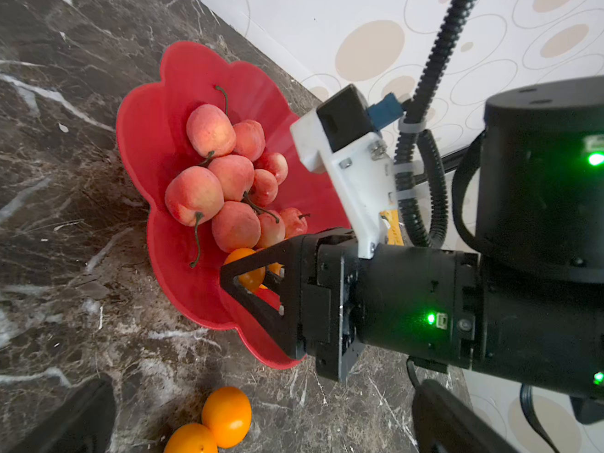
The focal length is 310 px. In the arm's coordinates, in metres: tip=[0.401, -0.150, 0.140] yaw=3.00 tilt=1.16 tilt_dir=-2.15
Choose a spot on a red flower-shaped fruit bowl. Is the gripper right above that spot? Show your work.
Red flower-shaped fruit bowl: pixel (150, 136)
Going straight down, the gripper lands at: (101, 400)
Offset right in the image ≈ -0.018 m (measured parallel to the ground, though from here the point appears right of the landing spot)
Offset up in the image ≈ 0.149 m
Image right, in the arm's axes = (cos(yaw), sin(yaw)) = (cos(3.00), sin(3.00)) = (-0.990, 0.141)
Image up, in the arm's axes = (-sin(yaw), cos(yaw)) = (-0.141, -0.990)
Move = offset right × image right + offset up × image up = -0.018 × (-0.990, 0.141) + 0.149 × (-0.141, -0.990) = (-0.003, -0.150) m
New position = tip + move = (0.401, -0.150) + (-0.003, -0.150) = (0.398, -0.300) m
Length of the move = √((-0.003)² + (-0.150)²) = 0.150 m
Lined up (within 0.02 m)? 0.150 ≥ 0.02, so no
